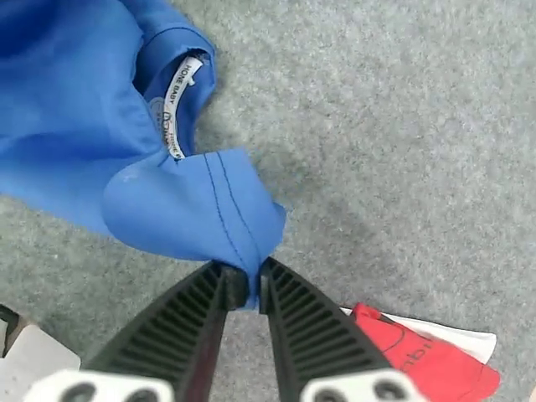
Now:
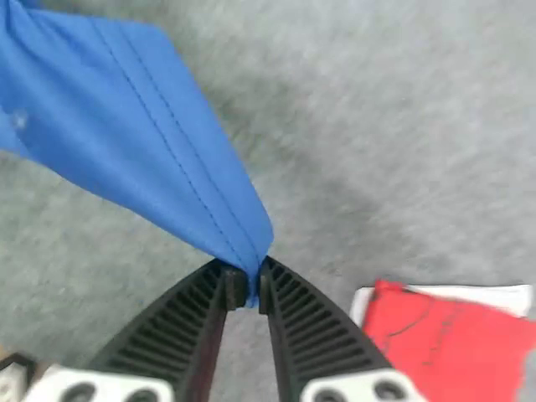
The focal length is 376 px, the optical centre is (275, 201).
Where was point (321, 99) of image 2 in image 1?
[338, 122]
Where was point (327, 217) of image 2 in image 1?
[322, 235]
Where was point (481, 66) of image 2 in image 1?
[493, 121]
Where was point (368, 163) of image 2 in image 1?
[370, 191]
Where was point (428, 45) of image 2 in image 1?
[448, 91]
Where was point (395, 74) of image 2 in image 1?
[412, 113]
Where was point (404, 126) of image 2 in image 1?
[411, 163]
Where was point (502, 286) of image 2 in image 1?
[472, 330]
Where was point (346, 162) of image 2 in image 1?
[350, 187]
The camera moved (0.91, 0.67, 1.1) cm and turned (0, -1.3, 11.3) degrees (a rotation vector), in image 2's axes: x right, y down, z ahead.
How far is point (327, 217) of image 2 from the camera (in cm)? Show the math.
In image 1: (322, 235)
Lens distortion: small
Without the rotation = (322, 235) rotated by (0, 1.3, -11.3) degrees = (336, 224)
Parallax in x = 336 - 327 = 9 px, too small to triangulate
Estimated depth: about 30.4 cm
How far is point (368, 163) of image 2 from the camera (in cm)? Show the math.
In image 1: (370, 191)
Lens distortion: small
Without the rotation = (370, 191) rotated by (0, 1.3, -11.3) degrees = (375, 172)
Parallax in y = 172 - 163 = 9 px, too small to triangulate
Estimated depth: about 31.2 cm
